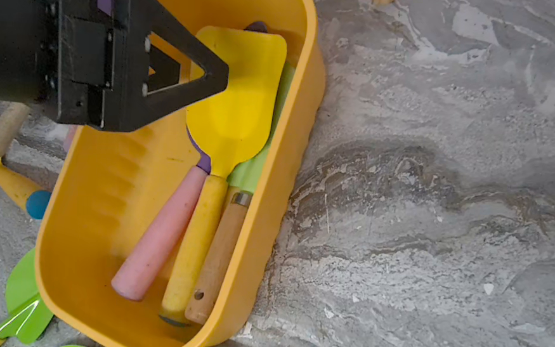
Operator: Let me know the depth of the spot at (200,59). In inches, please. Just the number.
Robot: 10.2
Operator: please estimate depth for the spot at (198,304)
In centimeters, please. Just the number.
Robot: 26.8
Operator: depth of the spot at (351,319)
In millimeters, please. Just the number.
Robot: 265
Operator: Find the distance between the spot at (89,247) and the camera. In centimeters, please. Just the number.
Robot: 33.2
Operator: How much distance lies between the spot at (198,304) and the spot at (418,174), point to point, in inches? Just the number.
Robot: 6.4
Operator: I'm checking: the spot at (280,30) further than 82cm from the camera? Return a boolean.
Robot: false
